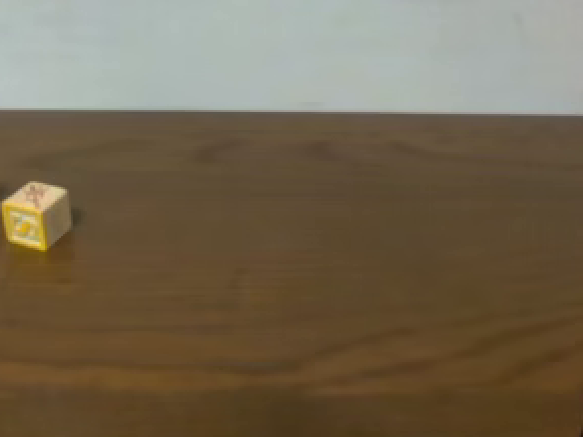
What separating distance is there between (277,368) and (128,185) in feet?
0.685

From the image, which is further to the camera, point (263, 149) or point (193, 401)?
point (263, 149)

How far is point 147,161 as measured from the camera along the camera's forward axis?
0.516 meters

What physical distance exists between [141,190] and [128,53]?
0.156 meters

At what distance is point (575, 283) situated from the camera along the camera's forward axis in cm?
41.4

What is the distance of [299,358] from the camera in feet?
1.123

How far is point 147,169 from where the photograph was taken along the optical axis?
503mm

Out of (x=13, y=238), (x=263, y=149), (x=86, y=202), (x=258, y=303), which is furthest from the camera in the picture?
(x=263, y=149)

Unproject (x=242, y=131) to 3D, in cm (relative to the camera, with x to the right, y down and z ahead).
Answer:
(-4.4, -7.7, 57.5)

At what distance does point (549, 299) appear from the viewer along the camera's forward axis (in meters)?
0.398

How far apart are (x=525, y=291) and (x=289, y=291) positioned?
0.460ft

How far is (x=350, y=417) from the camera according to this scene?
12.29 inches

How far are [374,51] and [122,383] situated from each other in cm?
38.8

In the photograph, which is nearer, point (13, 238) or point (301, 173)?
point (13, 238)

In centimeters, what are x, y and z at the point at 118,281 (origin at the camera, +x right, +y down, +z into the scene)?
(-10.3, 3.7, 38.6)

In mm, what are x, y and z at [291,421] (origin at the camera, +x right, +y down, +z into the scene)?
(-1, 94, 307)

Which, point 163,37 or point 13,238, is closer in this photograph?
point 13,238

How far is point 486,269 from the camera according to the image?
1.379ft

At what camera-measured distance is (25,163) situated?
500mm

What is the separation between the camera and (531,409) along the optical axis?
0.324m

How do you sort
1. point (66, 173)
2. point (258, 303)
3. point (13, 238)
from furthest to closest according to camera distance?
point (66, 173), point (13, 238), point (258, 303)

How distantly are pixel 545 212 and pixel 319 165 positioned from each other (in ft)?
0.553

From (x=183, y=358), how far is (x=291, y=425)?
0.220ft
